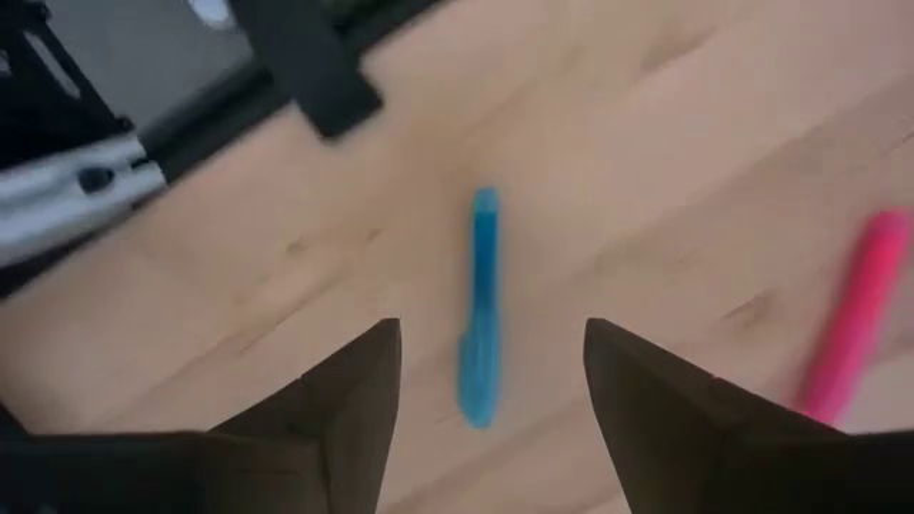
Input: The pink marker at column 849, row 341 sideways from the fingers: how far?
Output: That's 14 centimetres to the right.
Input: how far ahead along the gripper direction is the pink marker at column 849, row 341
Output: 6 centimetres from the fingertips.
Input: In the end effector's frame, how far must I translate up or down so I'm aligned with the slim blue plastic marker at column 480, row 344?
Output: The gripper should go 4 centimetres down.
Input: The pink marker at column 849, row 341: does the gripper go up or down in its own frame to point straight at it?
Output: It's down in the gripper's frame.
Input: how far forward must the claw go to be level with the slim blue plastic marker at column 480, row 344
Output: Still 6 centimetres.
